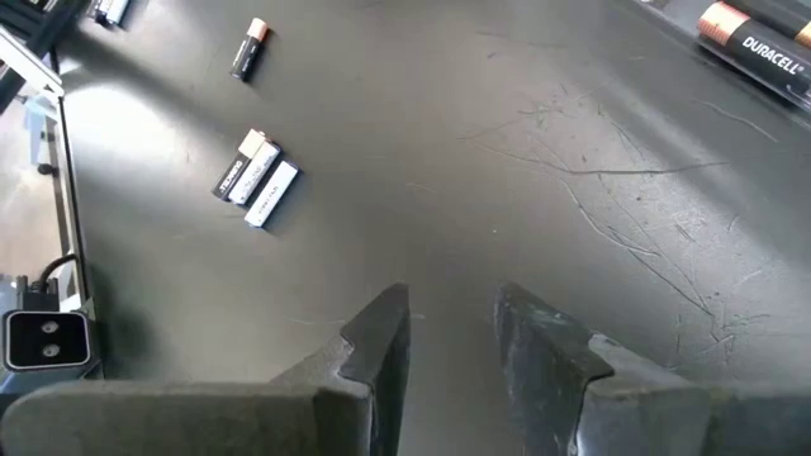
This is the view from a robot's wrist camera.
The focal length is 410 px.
In camera directions, the copper-and-black battery at (767, 55) must be moved to the white battery at (285, 172) by 19.1 centimeters left, 2.5 centimeters down and 10.2 centimeters forward.
Left/right direction to push the copper-and-black battery at (767, 55) to the copper-tipped battery at (257, 32): left.
the on-screen vertical direction for getting the white battery at (285, 172) to the copper-tipped battery at (257, 32) is up
the depth move for the copper-and-black battery at (767, 55) to reach the copper-tipped battery at (257, 32), relative to the camera, is farther
